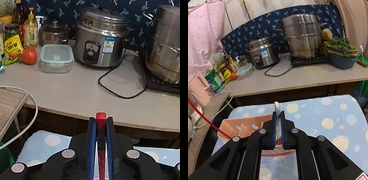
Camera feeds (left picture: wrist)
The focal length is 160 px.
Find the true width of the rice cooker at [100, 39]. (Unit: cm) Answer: 22.9
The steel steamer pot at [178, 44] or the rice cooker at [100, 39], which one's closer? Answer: steel steamer pot
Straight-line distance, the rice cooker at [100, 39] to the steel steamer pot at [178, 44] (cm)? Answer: 32.9
